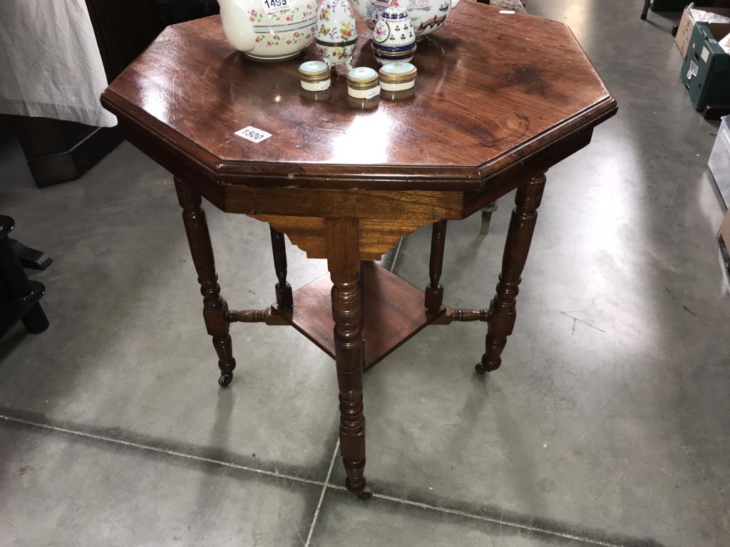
- nearer of the wooden plank at (378, 308) and the dark wood furniture leg at (348, 345): dark wood furniture leg
- range to point (557, 97) (metres): 1.43
- depth reading for point (285, 173) (metres): 1.27
- true distance the wooden plank at (378, 308) to point (557, 97) (metres): 0.65
